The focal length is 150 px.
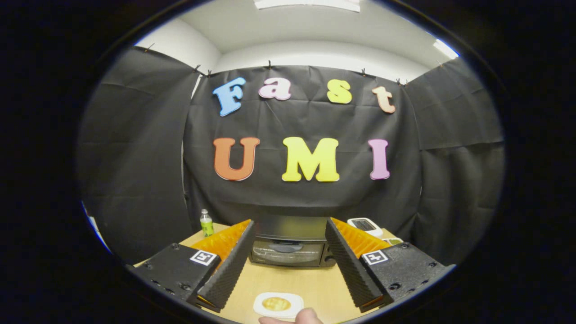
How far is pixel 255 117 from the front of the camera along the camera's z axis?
35.47 inches

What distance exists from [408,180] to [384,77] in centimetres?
110.8

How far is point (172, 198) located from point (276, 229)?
2.463 feet

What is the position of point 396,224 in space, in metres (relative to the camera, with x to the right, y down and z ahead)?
(0.806, 0.496, 0.840)

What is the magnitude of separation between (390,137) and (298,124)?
0.67m

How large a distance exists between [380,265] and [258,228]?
19.95 inches

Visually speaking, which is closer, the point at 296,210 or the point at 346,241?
the point at 346,241

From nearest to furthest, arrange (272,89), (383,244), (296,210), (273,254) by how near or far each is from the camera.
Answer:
(383,244)
(273,254)
(296,210)
(272,89)

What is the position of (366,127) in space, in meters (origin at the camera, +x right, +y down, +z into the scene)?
(0.514, -0.320, 0.888)

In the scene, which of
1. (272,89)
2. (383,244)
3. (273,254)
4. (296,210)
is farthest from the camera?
(272,89)

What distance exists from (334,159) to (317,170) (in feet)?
0.44

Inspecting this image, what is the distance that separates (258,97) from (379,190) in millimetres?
1104

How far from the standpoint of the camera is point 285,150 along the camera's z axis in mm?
888

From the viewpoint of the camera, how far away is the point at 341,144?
90.2 centimetres

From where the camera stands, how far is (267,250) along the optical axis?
444mm

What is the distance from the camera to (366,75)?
0.93 m

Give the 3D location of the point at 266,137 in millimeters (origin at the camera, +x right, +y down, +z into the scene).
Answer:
(-158, -224, 897)

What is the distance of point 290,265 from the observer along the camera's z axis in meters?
0.45

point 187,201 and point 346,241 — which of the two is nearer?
point 346,241

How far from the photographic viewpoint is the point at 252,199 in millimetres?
831

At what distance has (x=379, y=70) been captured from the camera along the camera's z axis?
928 millimetres

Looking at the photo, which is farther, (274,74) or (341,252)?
(274,74)

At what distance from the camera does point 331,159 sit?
880 mm
